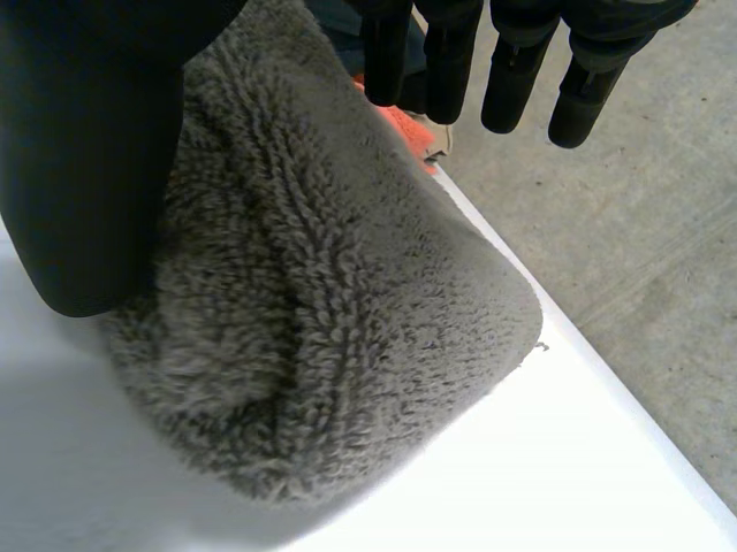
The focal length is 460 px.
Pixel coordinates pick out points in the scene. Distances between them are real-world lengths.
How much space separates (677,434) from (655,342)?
0.113 m

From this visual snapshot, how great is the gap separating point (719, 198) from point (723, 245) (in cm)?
6.2

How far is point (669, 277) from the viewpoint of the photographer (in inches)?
23.11

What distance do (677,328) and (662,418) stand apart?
11.5cm

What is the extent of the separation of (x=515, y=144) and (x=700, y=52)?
0.867 feet

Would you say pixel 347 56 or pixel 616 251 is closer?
pixel 347 56

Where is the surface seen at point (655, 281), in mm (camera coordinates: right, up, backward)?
(386, -12, -596)

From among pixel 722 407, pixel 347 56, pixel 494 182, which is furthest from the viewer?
pixel 494 182

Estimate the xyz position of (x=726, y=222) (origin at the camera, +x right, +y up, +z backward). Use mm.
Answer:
(451, 62, -560)

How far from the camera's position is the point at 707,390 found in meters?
0.543

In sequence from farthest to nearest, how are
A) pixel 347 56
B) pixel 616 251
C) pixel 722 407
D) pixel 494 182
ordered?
pixel 494 182
pixel 616 251
pixel 722 407
pixel 347 56

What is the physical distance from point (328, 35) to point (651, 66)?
0.503 meters

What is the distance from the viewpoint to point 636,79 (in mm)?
653

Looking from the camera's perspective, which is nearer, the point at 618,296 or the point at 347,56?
the point at 347,56

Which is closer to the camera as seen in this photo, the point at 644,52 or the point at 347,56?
the point at 347,56

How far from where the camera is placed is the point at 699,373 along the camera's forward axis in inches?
21.67

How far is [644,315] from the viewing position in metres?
0.597

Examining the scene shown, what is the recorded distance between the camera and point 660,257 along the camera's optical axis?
23.52 inches

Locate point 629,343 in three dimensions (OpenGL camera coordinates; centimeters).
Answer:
(35.4, -9.5, -60.3)

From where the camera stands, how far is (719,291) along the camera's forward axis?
55.3cm

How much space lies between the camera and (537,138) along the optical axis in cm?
73.1

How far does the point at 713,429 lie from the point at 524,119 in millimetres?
513

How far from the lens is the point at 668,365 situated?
1.876 ft
